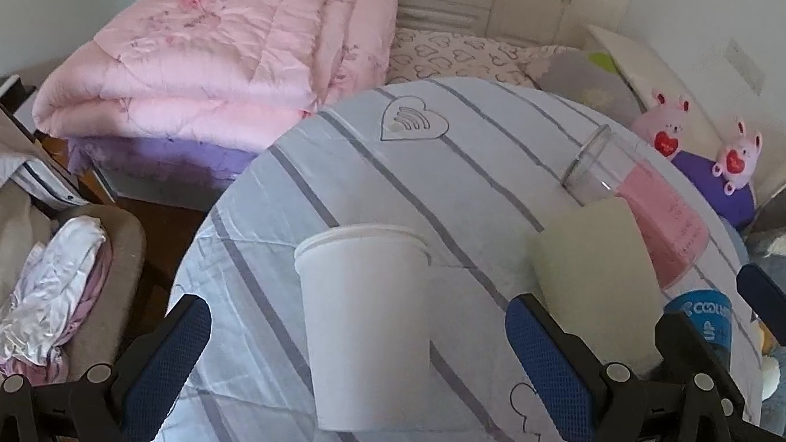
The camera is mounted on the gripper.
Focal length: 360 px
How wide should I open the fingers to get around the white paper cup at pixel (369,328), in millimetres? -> 57 mm or so.
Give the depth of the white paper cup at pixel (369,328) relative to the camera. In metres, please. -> That's 0.143 m.
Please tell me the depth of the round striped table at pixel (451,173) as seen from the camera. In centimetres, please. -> Close to 27.4 cm.
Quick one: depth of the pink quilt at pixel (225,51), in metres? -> That's 0.699 m.
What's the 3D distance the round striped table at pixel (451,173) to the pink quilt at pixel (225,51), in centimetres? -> Around 63.1 cm, point to point.
